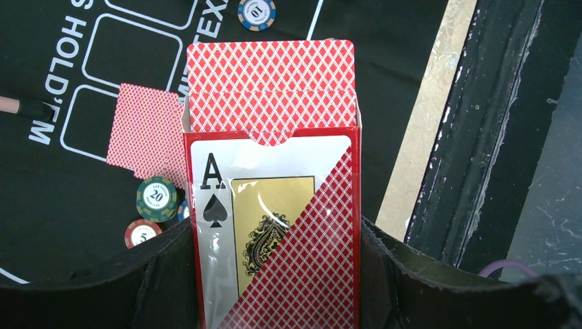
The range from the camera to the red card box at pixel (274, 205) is eleven centimetres.
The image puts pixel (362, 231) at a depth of eleven centimetres.
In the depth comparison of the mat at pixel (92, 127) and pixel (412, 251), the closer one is pixel (412, 251).
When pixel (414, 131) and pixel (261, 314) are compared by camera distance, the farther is pixel (414, 131).
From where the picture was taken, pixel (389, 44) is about thirty-two centimetres away.
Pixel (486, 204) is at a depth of thirty-two centimetres.
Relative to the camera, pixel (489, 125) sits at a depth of thirty-two centimetres.
